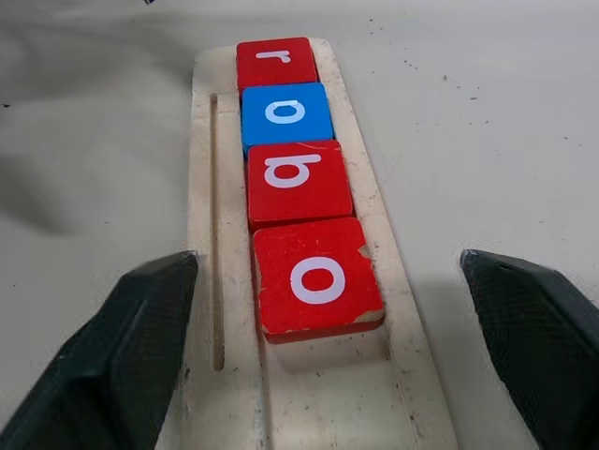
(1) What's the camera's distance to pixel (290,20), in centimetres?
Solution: 18.7 cm
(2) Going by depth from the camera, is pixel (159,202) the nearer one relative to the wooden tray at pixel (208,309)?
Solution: no
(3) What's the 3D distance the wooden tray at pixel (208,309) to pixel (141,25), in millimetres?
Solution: 165 mm
